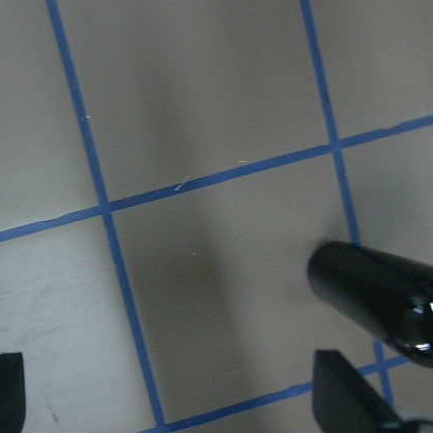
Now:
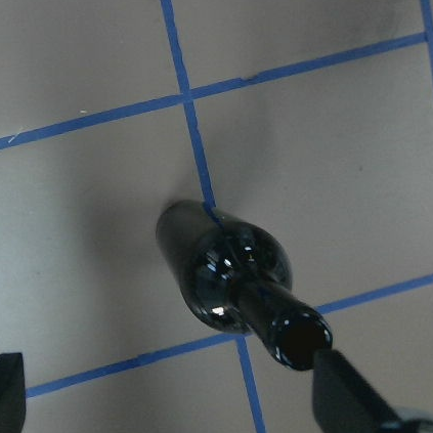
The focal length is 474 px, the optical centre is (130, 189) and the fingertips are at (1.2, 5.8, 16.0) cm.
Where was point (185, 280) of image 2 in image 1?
[379, 319]
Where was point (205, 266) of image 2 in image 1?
[411, 309]
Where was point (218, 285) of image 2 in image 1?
[426, 324]
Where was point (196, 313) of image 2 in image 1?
[398, 346]
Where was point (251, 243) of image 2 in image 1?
out of view
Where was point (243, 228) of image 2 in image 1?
[431, 272]
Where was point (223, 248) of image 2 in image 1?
[426, 292]
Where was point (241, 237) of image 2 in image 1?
out of view
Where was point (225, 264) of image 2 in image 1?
[431, 307]
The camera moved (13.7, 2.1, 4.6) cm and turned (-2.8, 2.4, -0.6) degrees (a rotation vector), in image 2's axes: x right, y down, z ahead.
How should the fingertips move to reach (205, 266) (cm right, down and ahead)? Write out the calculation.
In image 1: (411, 309)
Lens distortion: small
With the camera's turn undone = (411, 309) rotated by (2.8, -2.4, 0.6) degrees = (381, 285)
Parallax in x = 381 − 205 = 176 px
Pixels from centre = 381 − 130 = 251 px
Depth = (focal length × move right − pixels from centre × move ahead) / parallax = (474 × 13.7 − 251 × 4.6) / 176 = (6493.8 − 1154.6) / 176 = 5339.2 / 176 = 30.3 cm
Right of the camera = (x − centre x) × depth / focal length = (205 − 130) × 30.3 / 474 = 4.8 cm
Down from the camera = (y − centre y) × depth / focal length = (266 − 189) × 30.3 / 474 = 4.9 cm
From the fingertips = (right, down, depth) − fingertips = (4.8, 4.9, 30.3) − (1.2, 5.8, 16.0) = (3.6, -0.9, 14.3) cm
Would the fingertips close on that exact spot? no
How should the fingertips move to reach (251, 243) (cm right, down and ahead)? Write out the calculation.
In image 1: out of view, so can't triangulate
Depth ≈ 29.7 cm
Right of the camera = (x − centre x) × depth / focal length = (251 − 130) × 29.7 / 474 = 7.6 cm
Down from the camera = (y − centre y) × depth / focal length = (243 − 189) × 29.7 / 474 = 3.4 cm
From the fingertips = (right, down, depth) − fingertips = (7.6, 3.4, 29.7) − (1.2, 5.8, 16.0) = (6.4, -2.4, 13.7) cm
Would the fingertips close on that exact spot? no
